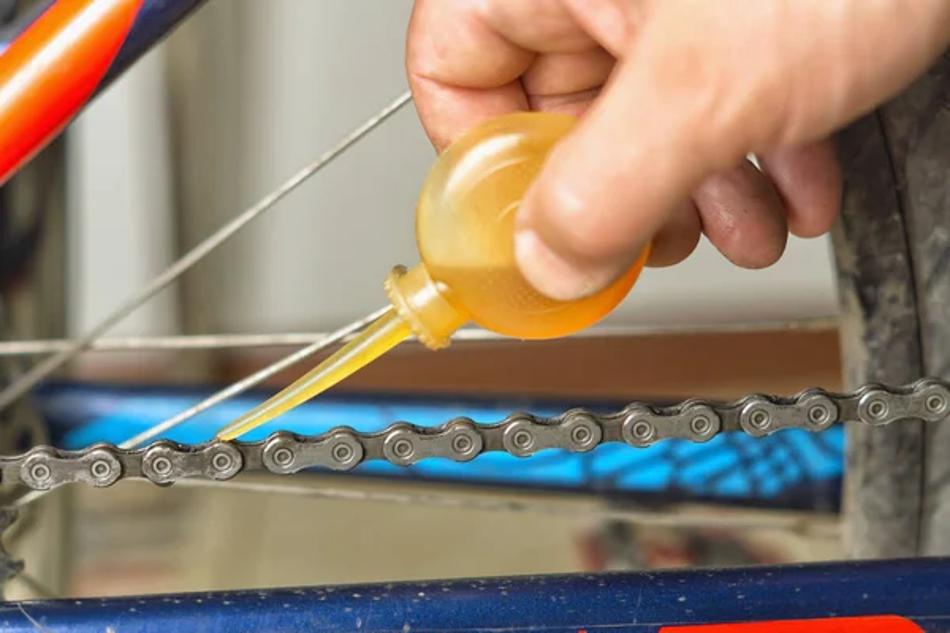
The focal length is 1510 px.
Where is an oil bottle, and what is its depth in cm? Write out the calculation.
Location: (464, 261)
Edge pixels: (230, 439), (575, 119)
Size in pixels = sqrt((575 - 230)^2 + (439 - 119)^2) = 471 px
Physical size: about 9.1 cm
Depth = focal length * physical size / size in pixels = 1510 * 9.1 / 471 = 29.2 cm
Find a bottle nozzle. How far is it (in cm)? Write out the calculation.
Location: (366, 345)
Edge pixels: (220, 437), (442, 295)
Size in pixels = sqrt((442 - 220)^2 + (437 - 295)^2) = 264 px
Physical size: about 5.2 cm
Depth = focal length * physical size / size in pixels = 1510 * 5.2 / 264 = 29.7 cm
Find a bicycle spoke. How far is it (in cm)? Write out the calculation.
Location: (252, 380)
Edge pixels: (122, 447), (388, 307)
Size in pixels = sqrt((388 - 122)^2 + (447 - 307)^2) = 301 px
Physical size: about 7.5 cm
Depth = focal length * physical size / size in pixels = 1510 * 7.5 / 301 = 37.6 cm
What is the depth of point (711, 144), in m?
0.26
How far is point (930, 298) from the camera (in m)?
0.37
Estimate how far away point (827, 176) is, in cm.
34.4
